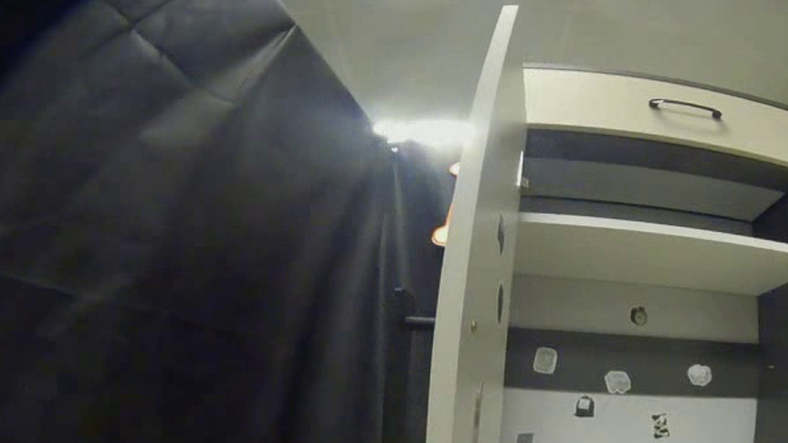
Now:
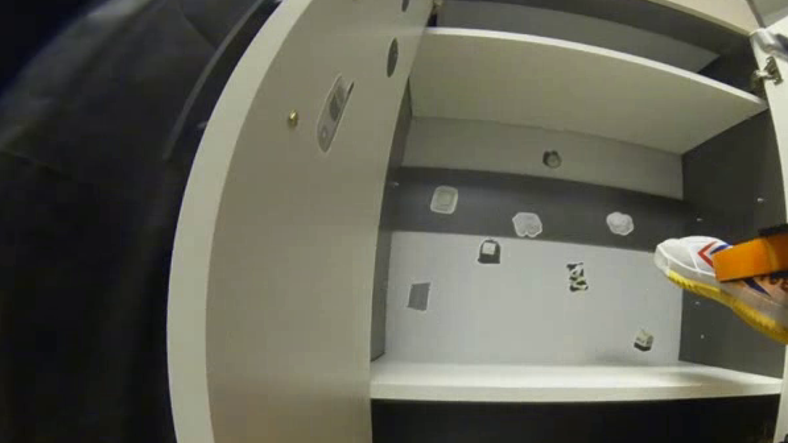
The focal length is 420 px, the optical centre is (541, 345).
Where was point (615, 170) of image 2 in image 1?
[696, 322]
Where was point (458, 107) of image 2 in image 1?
[554, 271]
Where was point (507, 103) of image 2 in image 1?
[598, 269]
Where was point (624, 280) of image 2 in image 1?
[702, 426]
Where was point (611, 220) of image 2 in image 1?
[692, 373]
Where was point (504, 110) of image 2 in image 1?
[596, 273]
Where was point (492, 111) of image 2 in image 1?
[585, 274]
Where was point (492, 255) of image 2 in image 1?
[587, 409]
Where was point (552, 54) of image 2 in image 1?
[635, 237]
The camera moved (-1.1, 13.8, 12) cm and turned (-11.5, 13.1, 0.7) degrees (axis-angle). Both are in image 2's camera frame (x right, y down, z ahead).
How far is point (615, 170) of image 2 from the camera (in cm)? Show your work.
Match in image 1: (696, 322)
Lens distortion: too large to triangulate
Estimated depth ≈ 67.5 cm
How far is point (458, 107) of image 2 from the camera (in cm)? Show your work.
Match in image 1: (554, 271)
Lens distortion: too large to triangulate
Estimated depth ≈ 56.0 cm
